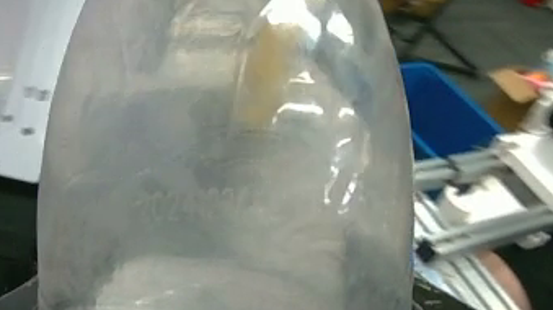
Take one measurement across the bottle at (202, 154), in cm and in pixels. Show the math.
True span ~ 5.0 cm
Opposite edges: (44, 154), (410, 154)
Span in pixels = 410 - 44 = 366 px
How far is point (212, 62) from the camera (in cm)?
7.4
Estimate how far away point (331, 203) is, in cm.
7.8
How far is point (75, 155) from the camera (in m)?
0.081
